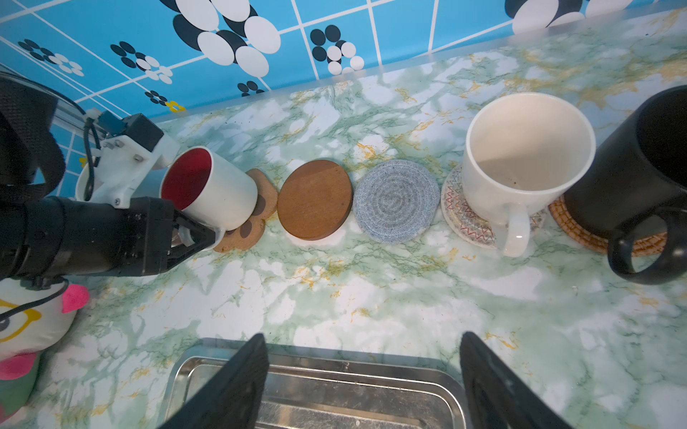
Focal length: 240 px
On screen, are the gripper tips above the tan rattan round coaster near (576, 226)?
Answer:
no
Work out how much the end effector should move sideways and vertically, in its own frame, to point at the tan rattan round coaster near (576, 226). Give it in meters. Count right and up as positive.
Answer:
0.220, -0.035
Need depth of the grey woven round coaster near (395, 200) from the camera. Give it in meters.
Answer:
0.301
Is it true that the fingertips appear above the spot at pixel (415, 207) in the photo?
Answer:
no
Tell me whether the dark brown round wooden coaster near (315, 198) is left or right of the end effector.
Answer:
left
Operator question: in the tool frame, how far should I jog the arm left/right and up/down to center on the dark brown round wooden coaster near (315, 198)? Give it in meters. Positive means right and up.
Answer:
-0.058, -0.047
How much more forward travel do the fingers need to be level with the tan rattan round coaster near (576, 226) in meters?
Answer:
0.149
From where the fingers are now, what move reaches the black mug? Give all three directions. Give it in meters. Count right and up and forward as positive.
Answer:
0.191, 0.039, 0.097
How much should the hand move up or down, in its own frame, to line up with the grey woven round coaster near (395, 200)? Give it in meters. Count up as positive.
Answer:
-0.037
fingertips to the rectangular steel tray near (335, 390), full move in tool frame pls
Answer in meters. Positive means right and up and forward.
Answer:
-0.024, -0.181, 0.082
